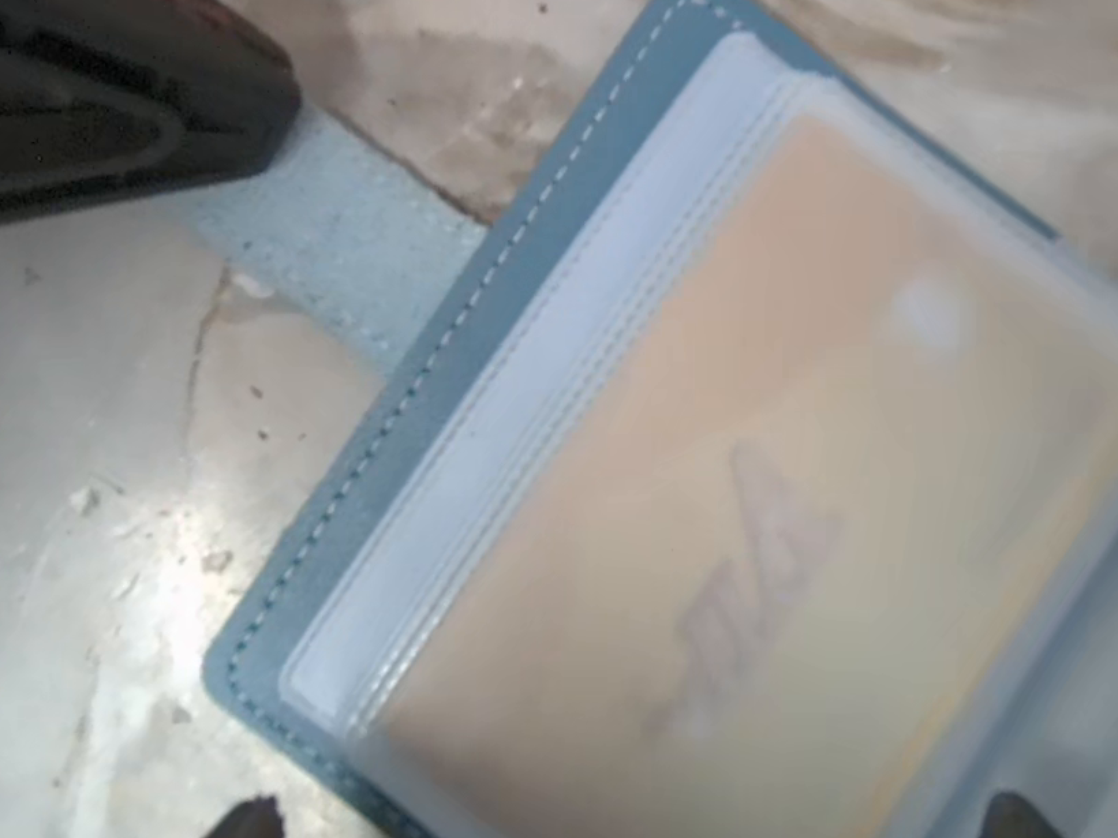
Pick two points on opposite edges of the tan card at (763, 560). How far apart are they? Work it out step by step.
Physical size ≈ 5.4 cm
Endpoints: (574, 427), (965, 702)
Size in the image = √((965 − 574)² + (702 − 427)²) = 478 px
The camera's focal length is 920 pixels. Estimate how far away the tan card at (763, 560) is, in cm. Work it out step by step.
Distance = focal length × physical size / size in the image = 920 × 5.4 / 478 = 10.4 cm
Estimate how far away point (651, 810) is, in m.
0.11
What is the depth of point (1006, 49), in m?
0.12
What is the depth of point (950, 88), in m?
0.12
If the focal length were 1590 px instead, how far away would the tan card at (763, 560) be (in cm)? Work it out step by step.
Distance = focal length × physical size / size in the image = 1590 × 5.4 / 478 = 18.0 cm
